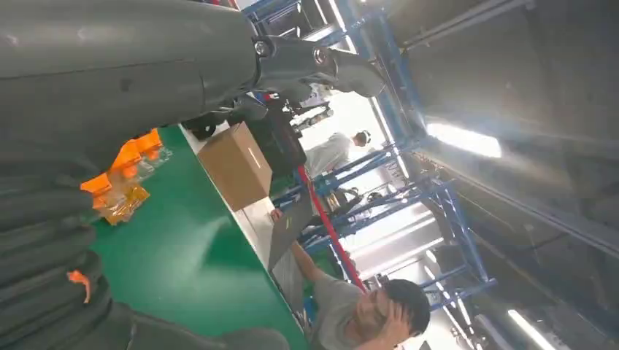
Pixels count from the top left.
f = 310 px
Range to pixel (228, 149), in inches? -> Approx. 34.0 inches.
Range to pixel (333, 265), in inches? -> Approx. 111.1 inches.
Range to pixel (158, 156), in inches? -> Approx. 21.4 inches.
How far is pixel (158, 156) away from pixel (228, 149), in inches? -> Approx. 12.8 inches.
